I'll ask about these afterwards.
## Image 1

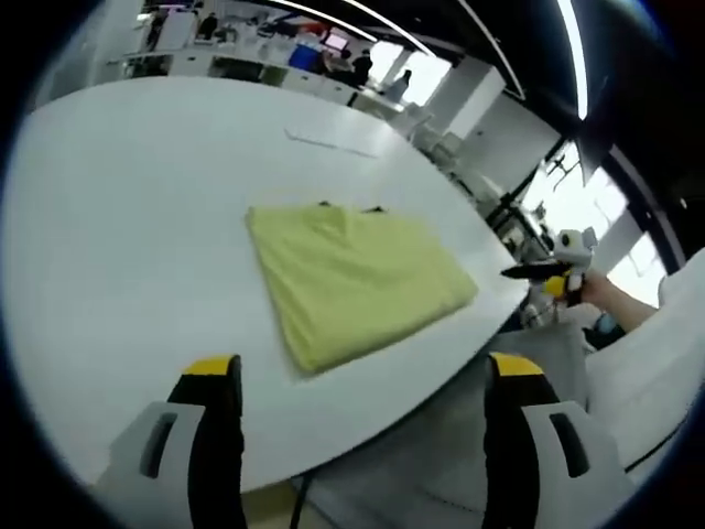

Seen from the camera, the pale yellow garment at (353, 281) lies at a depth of 11.1 inches.
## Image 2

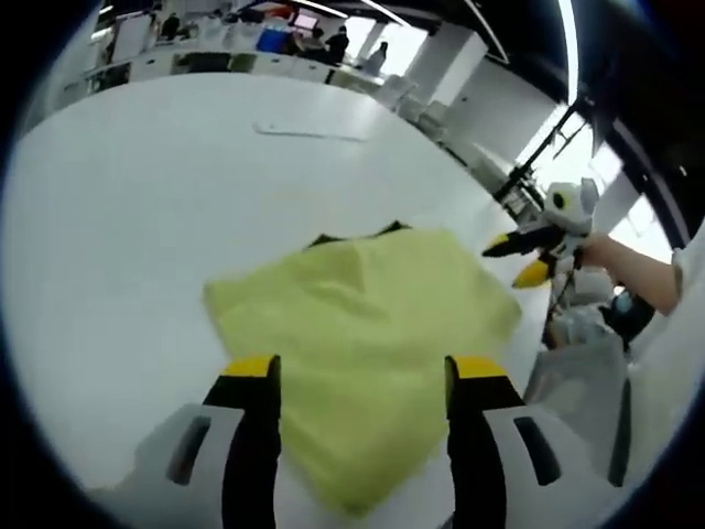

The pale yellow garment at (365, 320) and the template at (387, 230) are 5.4 inches apart.
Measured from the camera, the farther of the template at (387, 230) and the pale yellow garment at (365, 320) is the template.
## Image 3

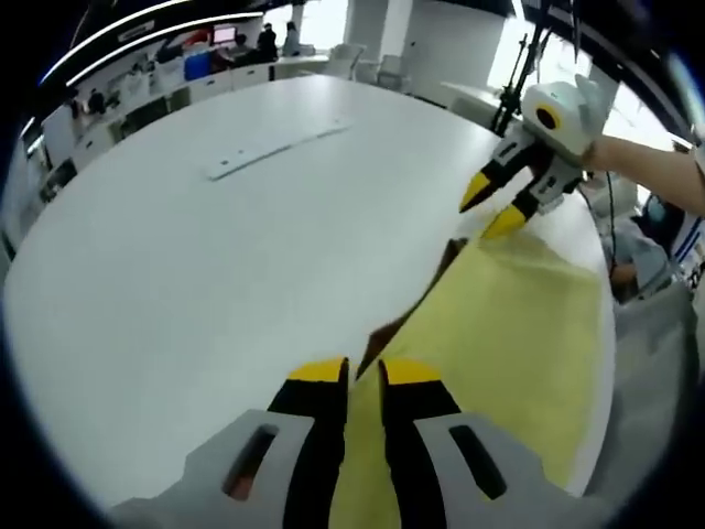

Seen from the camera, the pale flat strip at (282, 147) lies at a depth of 11.8 inches.
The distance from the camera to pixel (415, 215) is 9.4 inches.
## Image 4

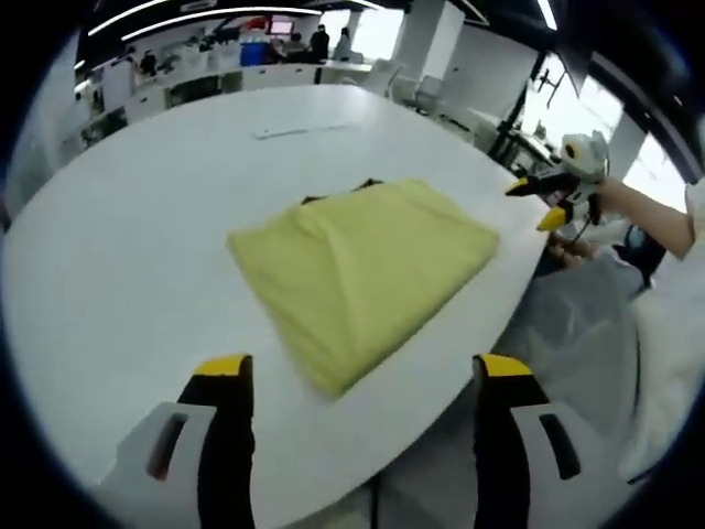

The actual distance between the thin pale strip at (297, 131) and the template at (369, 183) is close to 10.6 inches.
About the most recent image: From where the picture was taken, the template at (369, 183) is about 14.9 inches away.
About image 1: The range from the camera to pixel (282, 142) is 17.8 inches.
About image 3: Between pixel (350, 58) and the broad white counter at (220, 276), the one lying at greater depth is pixel (350, 58).
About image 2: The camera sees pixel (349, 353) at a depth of 6.8 inches.
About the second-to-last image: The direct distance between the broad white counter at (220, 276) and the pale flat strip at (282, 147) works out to 8.8 inches.
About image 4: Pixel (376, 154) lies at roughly 18.8 inches from the camera.
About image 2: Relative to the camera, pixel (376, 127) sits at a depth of 24.9 inches.
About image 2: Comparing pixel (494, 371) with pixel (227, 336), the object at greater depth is pixel (227, 336).
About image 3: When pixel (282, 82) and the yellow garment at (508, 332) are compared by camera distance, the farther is pixel (282, 82).
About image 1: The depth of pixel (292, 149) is 17.8 inches.
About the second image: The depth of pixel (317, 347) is 6.5 inches.
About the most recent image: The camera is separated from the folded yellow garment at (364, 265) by 10.4 inches.
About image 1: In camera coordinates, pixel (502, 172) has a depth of 153.1 inches.
